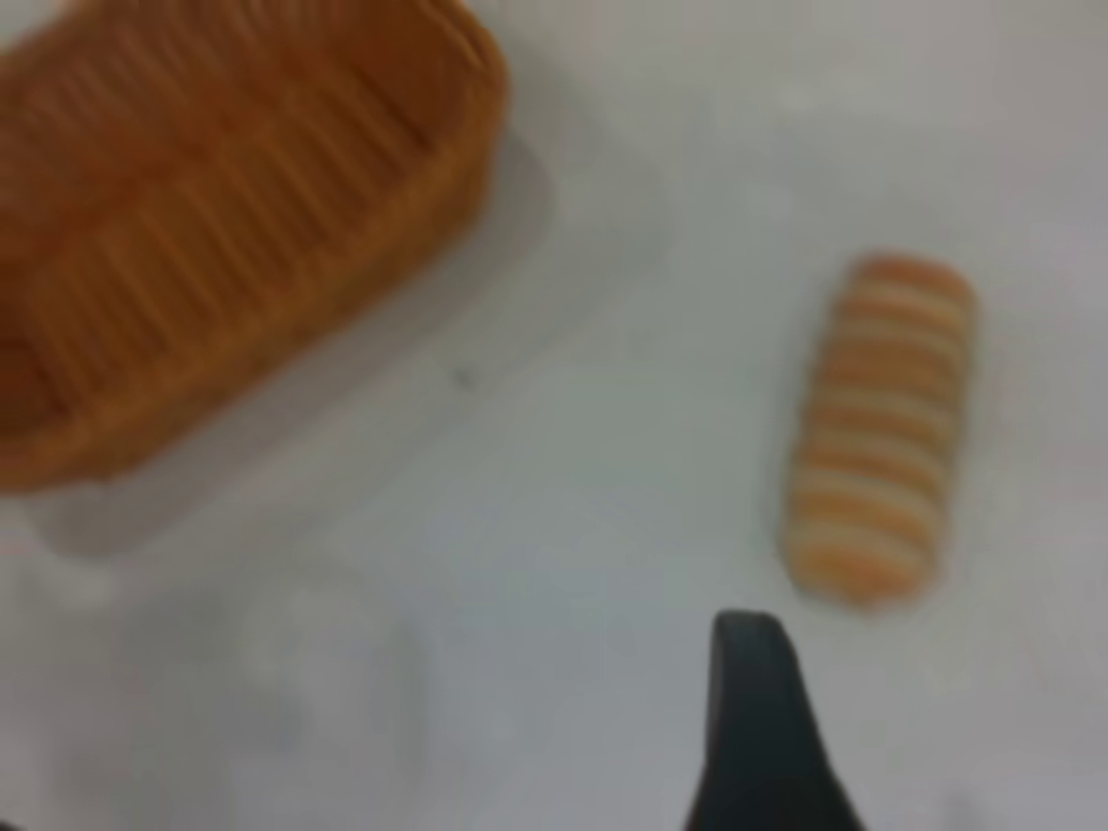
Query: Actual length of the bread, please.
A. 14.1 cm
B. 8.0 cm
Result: A
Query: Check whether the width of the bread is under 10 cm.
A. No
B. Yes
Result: B
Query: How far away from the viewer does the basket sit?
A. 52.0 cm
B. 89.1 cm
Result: A
